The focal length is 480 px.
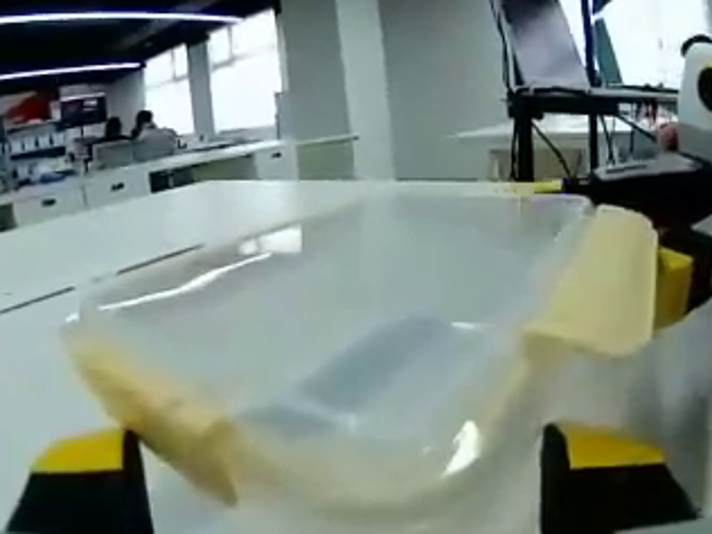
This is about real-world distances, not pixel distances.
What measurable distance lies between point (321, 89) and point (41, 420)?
14.441 feet

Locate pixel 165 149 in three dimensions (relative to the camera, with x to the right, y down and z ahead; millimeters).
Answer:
(-1660, -991, 3806)

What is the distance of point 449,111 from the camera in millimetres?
4889

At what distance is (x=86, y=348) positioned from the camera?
104 millimetres

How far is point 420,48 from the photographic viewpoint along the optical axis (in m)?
4.849

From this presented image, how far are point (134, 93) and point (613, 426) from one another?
21.532 ft

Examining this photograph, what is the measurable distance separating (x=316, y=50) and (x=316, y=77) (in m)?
0.264

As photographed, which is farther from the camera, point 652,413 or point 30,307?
point 30,307

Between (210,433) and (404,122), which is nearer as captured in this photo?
(210,433)

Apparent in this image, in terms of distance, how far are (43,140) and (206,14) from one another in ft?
9.072

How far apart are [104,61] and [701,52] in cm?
657.7

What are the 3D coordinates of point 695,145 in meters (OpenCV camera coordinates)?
(0.187, -0.061, 0.206)

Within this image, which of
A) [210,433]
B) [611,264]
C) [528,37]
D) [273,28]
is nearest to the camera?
[210,433]

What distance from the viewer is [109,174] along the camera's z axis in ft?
8.078

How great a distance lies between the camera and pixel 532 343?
8.7cm

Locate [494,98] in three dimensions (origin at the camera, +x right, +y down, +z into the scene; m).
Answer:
(1.456, -1.728, 4.569)

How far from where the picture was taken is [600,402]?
184mm

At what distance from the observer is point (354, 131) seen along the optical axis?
4238mm

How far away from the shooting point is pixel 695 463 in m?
0.133

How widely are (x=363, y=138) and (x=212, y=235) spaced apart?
3.925 meters

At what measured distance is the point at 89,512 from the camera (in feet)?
0.227

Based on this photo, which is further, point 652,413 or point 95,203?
point 95,203

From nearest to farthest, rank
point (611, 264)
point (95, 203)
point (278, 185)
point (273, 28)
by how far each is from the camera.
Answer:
point (611, 264)
point (278, 185)
point (95, 203)
point (273, 28)
